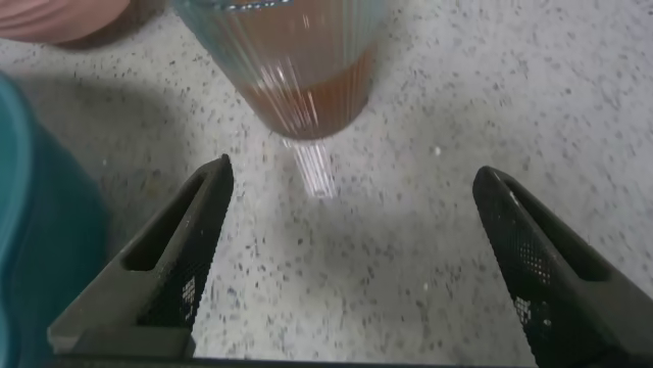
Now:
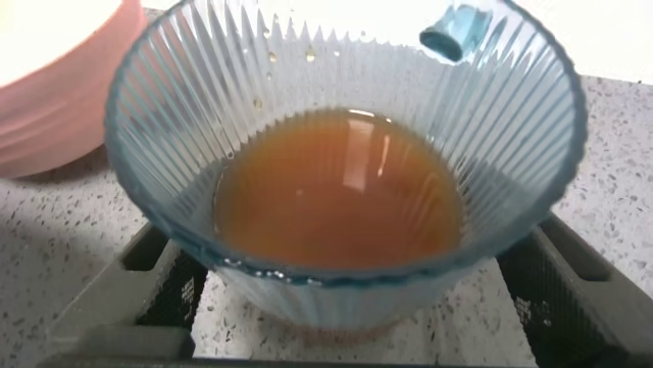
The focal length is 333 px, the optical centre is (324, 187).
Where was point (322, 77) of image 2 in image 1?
out of view
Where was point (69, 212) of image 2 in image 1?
[114, 67]
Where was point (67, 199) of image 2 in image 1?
[110, 58]
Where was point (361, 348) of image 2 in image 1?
[337, 132]
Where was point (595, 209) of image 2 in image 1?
[526, 22]
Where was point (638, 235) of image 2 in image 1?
[555, 40]
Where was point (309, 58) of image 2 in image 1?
out of view
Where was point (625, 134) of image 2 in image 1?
out of view
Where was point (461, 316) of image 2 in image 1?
[408, 107]
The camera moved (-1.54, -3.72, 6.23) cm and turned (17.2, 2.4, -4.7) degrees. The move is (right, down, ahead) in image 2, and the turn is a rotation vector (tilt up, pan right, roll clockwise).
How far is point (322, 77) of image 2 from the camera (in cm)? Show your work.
Same point in image 1: out of view, so can't triangulate
Estimated depth ~ 13.3 cm
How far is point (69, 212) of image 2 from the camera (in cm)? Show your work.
Same point in image 1: (114, 67)
Lens distortion: small
Corrected for the turn = (114, 67) rotated by (-17.2, -2.4, 4.7) degrees = (115, 154)
Disparity in y = 154 - 212 = -58 px
Pixels from centre = 154 - 187 = -33 px
Depth = (focal length * move down - pixels from centre * move ahead) / disparity = (333 * (-3.72) - (-33) * 6.23) / (-58) = (-1238.76 - (-205.59)) / (-58) = -1033.17 / (-58) = 17.8 cm
